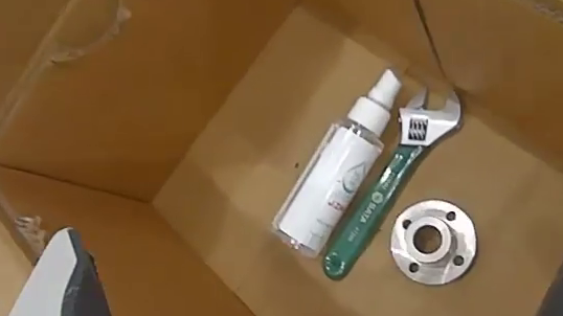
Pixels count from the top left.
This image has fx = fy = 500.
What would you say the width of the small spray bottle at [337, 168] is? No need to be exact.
around 37 mm
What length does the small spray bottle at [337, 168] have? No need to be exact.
around 139 mm
